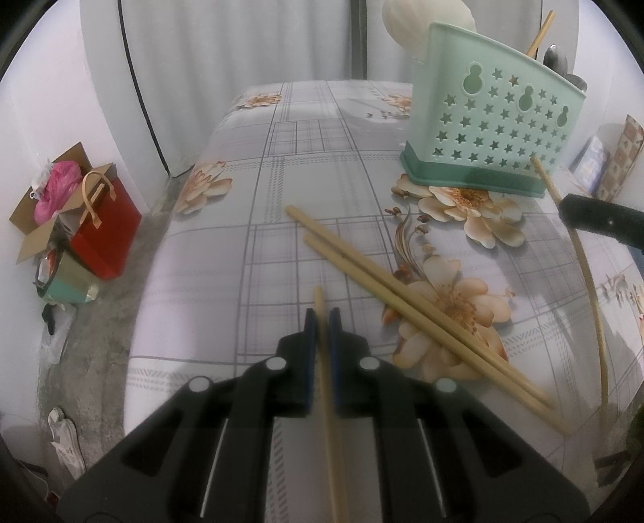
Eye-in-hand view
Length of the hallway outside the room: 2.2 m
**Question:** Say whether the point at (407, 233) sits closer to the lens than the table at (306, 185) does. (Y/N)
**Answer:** Y

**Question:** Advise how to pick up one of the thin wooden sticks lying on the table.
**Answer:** Pinch it gently near the middle

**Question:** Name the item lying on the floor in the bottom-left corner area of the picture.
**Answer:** A white shoe

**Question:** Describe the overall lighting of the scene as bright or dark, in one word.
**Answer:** Bright

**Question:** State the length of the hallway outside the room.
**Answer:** 2.2 m

